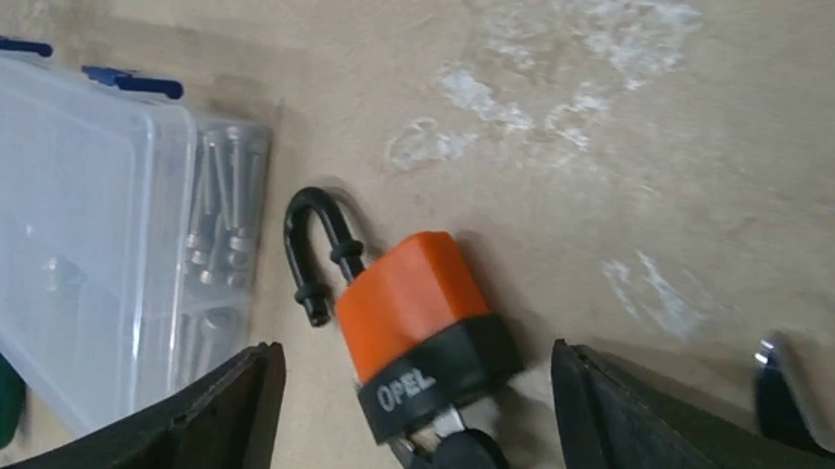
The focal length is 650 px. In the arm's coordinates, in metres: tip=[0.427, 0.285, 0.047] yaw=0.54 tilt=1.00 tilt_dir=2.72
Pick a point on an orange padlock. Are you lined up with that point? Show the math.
Orange padlock: pixel (418, 320)
Going straight down, the gripper lands at: (438, 333)
Offset right in the picture ≈ -0.007 m
Offset up in the picture ≈ 0.003 m
Picture right, in the arm's axes = (cos(yaw), sin(yaw)) = (cos(0.54), sin(0.54)) = (0.858, 0.514)
Picture up, in the arm's axes = (-sin(yaw), cos(yaw)) = (-0.514, 0.858)
Move = offset right × picture right + offset up × picture up = -0.007 × (0.858, 0.514) + 0.003 × (-0.514, 0.858) = (-0.008, -0.001) m
New position = tip + move = (0.427, 0.285) + (-0.008, -0.001) = (0.419, 0.284) m
Length of the move = √((-0.008)² + (-0.001)²) = 0.008 m
Lined up (within 0.02 m)? 0.008 < 0.02, so yes
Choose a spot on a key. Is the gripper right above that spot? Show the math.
Key: pixel (469, 466)
Going straight down, the gripper lands at: (438, 333)
Offset right in the picture ≈ 0.004 m
Offset up in the picture ≈ -0.033 m
Picture right, in the arm's axes = (cos(yaw), sin(yaw)) = (cos(0.54), sin(0.54)) = (0.858, 0.514)
Picture up, in the arm's axes = (-sin(yaw), cos(yaw)) = (-0.514, 0.858)
Move = offset right × picture right + offset up × picture up = 0.004 × (0.858, 0.514) + (-0.033) × (-0.514, 0.858) = (0.020, -0.026) m
New position = tip + move = (0.427, 0.285) + (0.020, -0.026) = (0.447, 0.259) m
Length of the move = √(0.020² + (-0.026)²) = 0.033 m
Lined up (within 0.02 m)? 0.033 ≥ 0.02, so no
